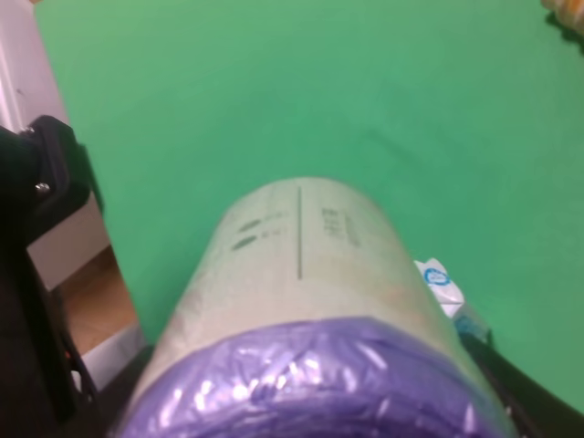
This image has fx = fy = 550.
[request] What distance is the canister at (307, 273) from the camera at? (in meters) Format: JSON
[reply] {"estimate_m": 0.096}
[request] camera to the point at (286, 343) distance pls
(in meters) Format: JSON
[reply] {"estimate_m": 0.079}
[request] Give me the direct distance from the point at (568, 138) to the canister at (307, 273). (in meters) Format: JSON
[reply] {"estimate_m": 0.292}
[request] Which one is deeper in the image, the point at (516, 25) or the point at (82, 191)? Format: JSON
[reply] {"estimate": "point at (82, 191)"}
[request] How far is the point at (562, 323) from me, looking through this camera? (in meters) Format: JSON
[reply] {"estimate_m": 0.311}
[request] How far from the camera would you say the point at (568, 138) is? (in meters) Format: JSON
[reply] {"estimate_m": 0.333}
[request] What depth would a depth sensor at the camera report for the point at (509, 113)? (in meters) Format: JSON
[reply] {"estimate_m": 0.347}
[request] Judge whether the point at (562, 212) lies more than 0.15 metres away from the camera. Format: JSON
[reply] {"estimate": true}
